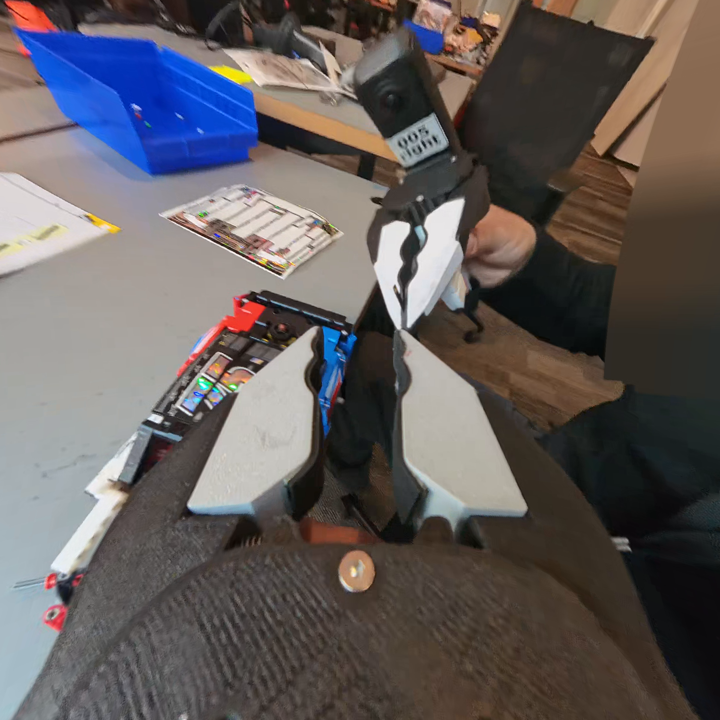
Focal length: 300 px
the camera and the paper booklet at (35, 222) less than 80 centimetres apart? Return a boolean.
true

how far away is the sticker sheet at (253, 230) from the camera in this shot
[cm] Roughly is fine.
44

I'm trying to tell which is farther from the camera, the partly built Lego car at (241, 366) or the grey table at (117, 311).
grey table

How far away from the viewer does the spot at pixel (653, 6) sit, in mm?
4817

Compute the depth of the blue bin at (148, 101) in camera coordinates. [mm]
614

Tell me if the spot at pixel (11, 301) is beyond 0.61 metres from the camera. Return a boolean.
false

